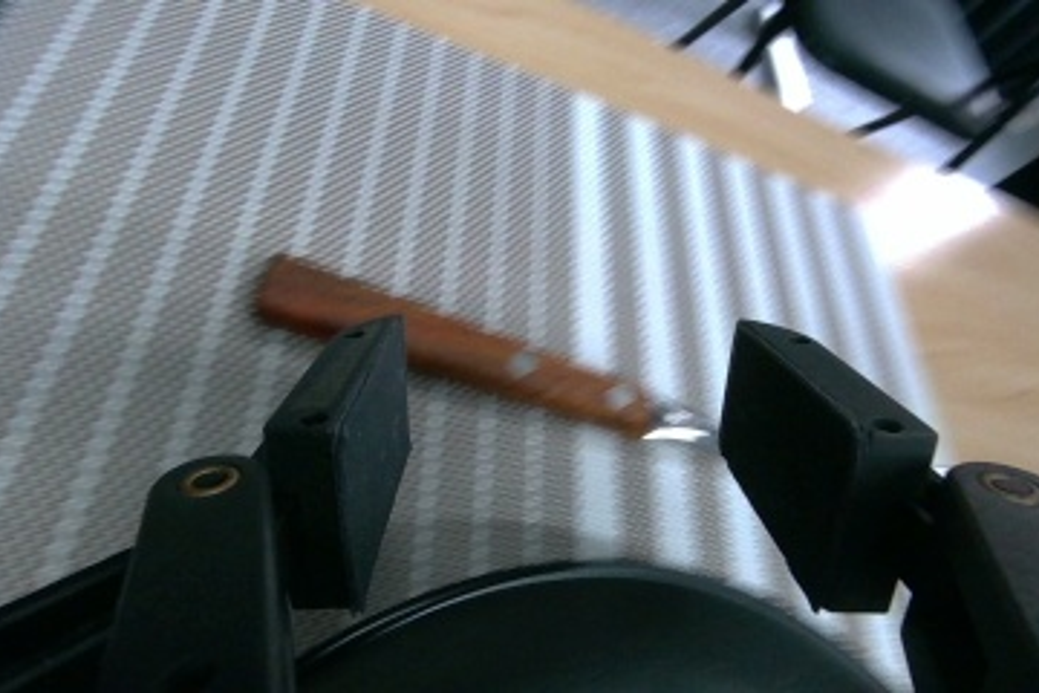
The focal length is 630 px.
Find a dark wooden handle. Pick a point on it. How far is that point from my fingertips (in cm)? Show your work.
Where the fingertips would meet: pixel (564, 388), depth ≈ 11.4 cm
Dark wooden handle: pixel (313, 301), depth ≈ 13.8 cm
Forward = object depth − fingertip depth = 13.8 − 11.4 = 2.4 cm
Right of the fingertips ≈ -5.3 cm
Down from the fingertips ≈ -1.7 cm
Total distance = √(forward² + right² + down²) = √(2.4² + (-5.3)² + (-1.7)²) = 6.1 cm
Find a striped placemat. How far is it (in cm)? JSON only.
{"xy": [160, 140], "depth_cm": 15.1}
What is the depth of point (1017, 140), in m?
2.07
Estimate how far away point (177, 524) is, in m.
0.06
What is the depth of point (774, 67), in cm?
134.2
